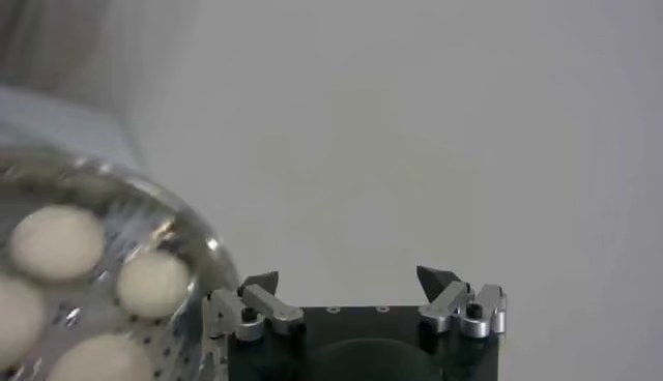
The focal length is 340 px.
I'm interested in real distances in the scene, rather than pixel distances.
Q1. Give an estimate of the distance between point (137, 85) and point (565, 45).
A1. 84.6 cm

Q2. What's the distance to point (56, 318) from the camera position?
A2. 30.7 cm

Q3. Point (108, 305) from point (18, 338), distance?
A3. 7.3 cm

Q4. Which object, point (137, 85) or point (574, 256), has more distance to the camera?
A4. point (137, 85)

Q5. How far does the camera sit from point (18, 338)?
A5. 27.9 cm

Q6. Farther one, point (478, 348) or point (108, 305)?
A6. point (108, 305)

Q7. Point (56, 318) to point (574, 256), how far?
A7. 50.0 cm

